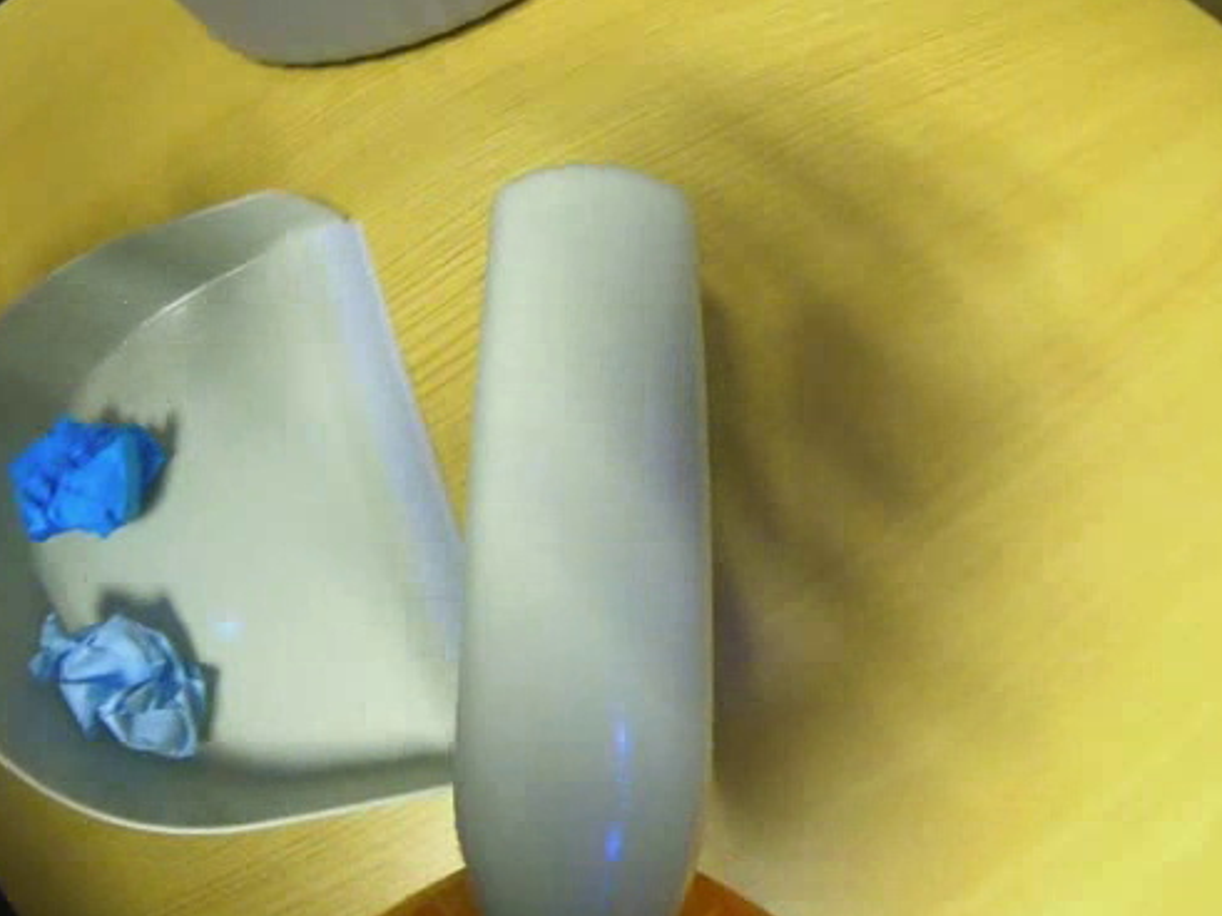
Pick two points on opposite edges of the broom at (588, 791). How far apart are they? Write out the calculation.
Real size ≈ 3.0 cm
Edge pixels: (455, 788), (704, 795)
Size in the image = √((704 - 455)² + (795 - 788)²) = 249 px
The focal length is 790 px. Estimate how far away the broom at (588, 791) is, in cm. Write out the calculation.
Distance = focal length · real size / size in the image = 790 · 3.0 / 249 = 9.5 cm
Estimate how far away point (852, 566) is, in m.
0.172
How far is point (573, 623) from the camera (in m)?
0.091
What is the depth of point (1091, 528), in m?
0.161
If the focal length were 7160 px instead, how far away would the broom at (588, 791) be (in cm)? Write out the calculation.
Distance = focal length · real size / size in the image = 7160 · 3.0 / 249 = 86.3 cm
